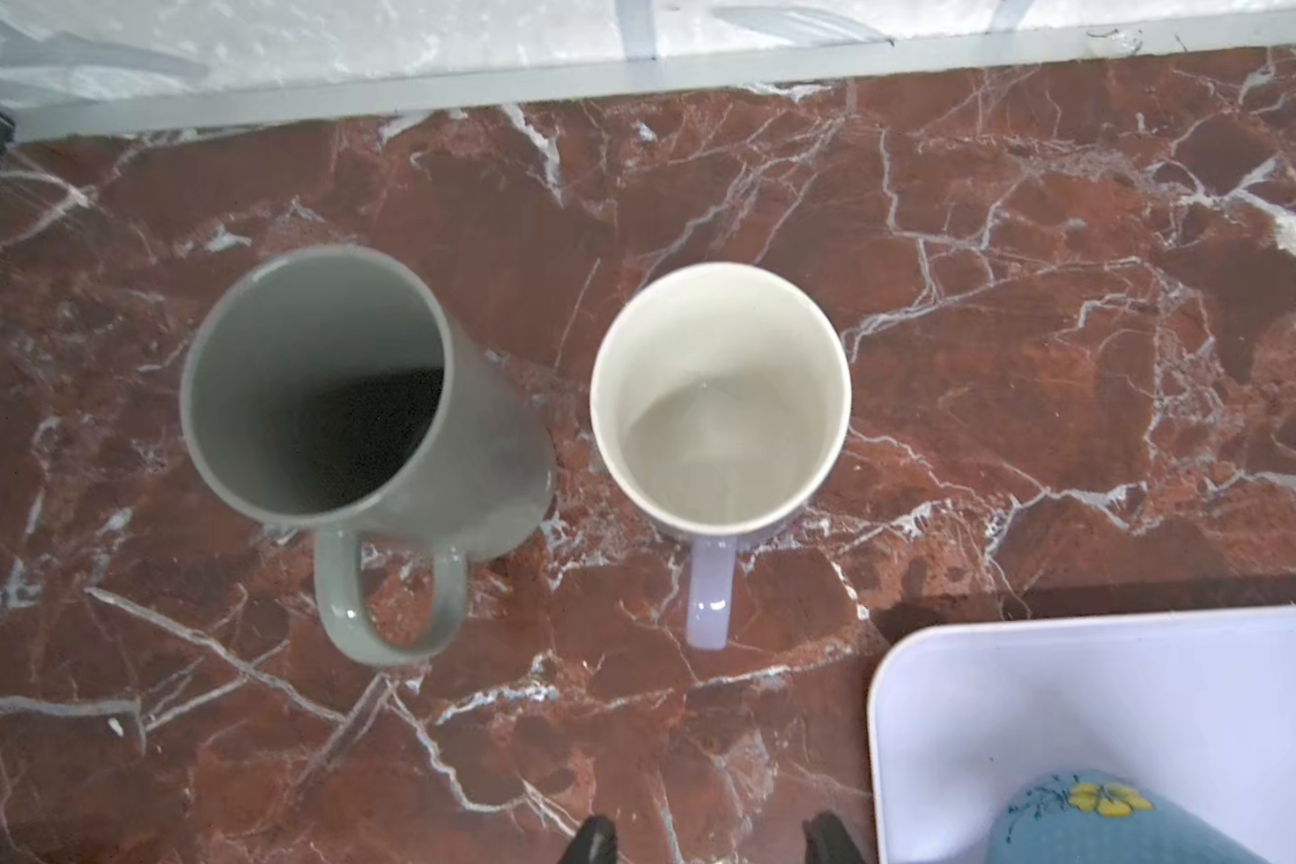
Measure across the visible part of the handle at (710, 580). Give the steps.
True span ~ 3.8 cm
Edge pixels: (703, 649), (715, 537)
Apparent span = sqrt((715 - 703)**2 + (649 - 537)**2) = 113 px
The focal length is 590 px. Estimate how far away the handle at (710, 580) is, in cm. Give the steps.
Depth = focal length * true span / apparent span = 590 * 3.8 / 113 = 19.8 cm
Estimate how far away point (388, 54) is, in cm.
33.0
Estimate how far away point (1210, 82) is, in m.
0.31
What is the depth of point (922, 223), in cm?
29.8
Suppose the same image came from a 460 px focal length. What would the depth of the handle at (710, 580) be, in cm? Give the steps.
Depth = focal length * true span / apparent span = 460 * 3.8 / 113 = 15.5 cm
